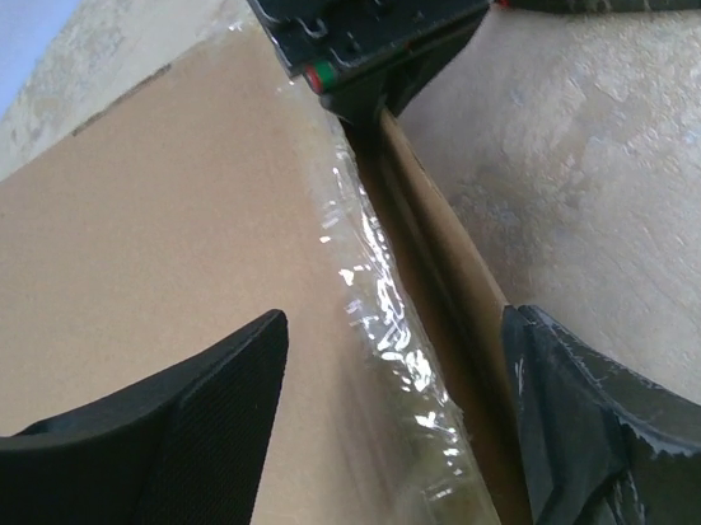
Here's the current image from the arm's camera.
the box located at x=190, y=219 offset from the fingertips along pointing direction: 6.1 cm
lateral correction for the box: left
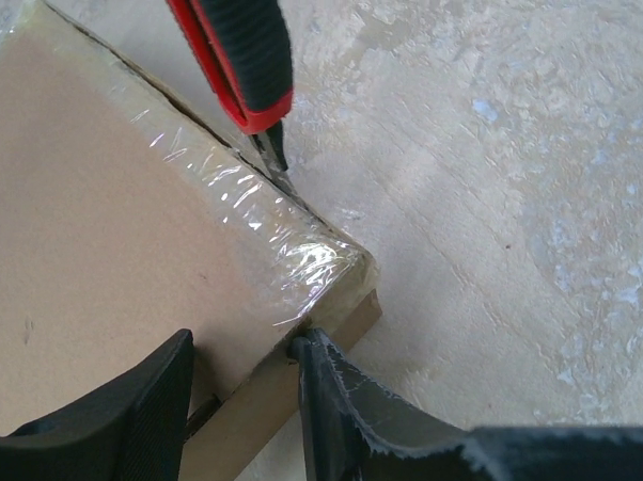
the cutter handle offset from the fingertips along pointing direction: 1.7 cm
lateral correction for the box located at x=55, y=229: left
